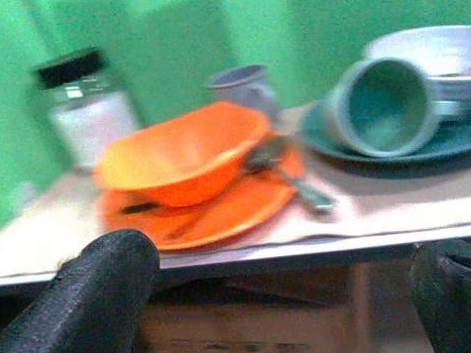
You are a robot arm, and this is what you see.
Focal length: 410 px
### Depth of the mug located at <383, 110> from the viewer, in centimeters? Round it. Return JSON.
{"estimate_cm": 38}

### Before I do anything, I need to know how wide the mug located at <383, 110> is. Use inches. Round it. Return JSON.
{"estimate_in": 3}

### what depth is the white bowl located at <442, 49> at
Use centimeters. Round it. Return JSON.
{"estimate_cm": 46}

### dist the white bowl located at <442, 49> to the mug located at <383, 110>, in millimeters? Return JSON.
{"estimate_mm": 149}

